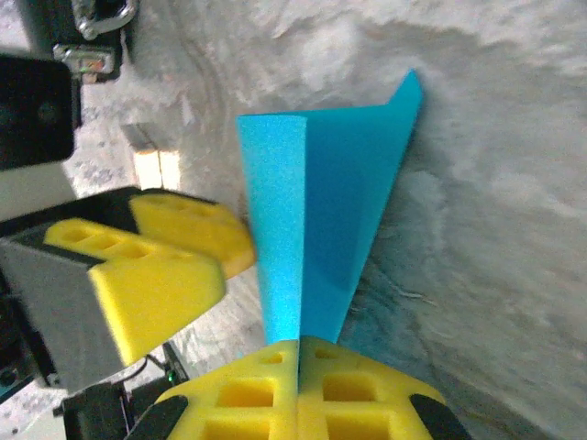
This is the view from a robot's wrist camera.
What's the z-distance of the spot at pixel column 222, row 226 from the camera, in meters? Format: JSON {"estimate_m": 0.149}
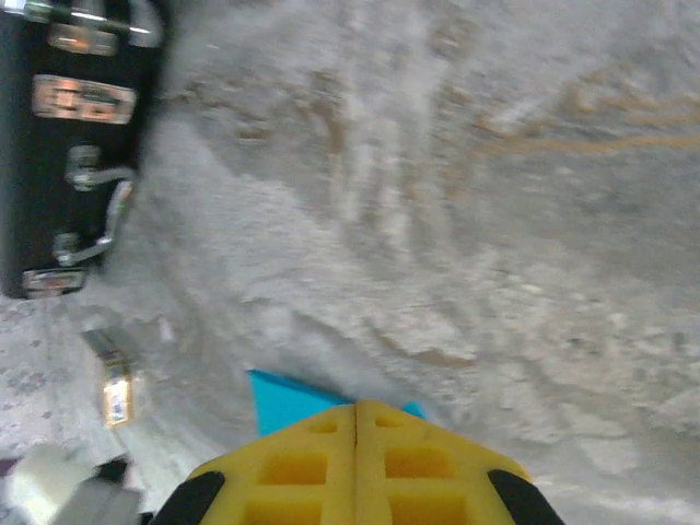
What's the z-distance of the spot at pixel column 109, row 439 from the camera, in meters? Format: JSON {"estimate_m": 0.434}
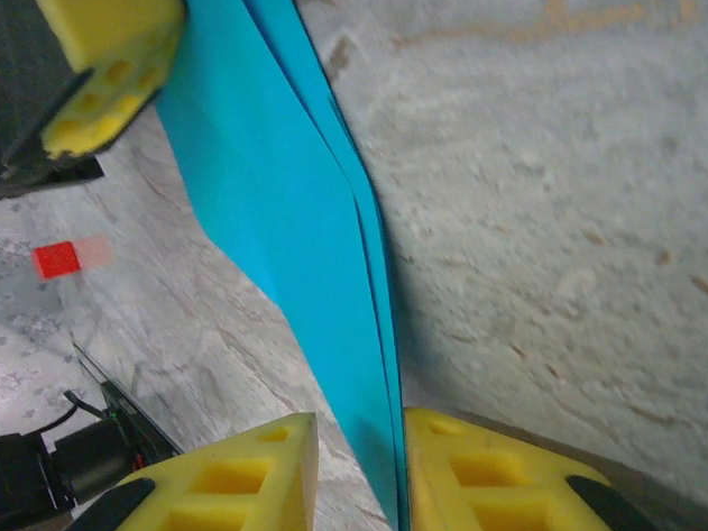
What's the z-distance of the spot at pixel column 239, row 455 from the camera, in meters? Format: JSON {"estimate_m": 0.072}
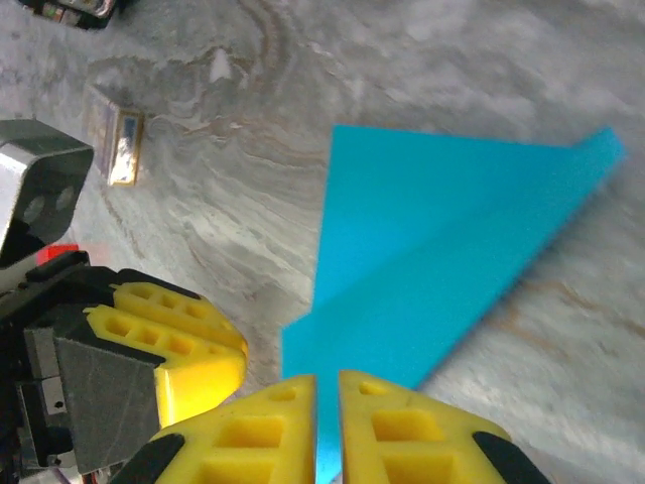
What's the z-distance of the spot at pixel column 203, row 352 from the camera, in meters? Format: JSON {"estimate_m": 0.154}
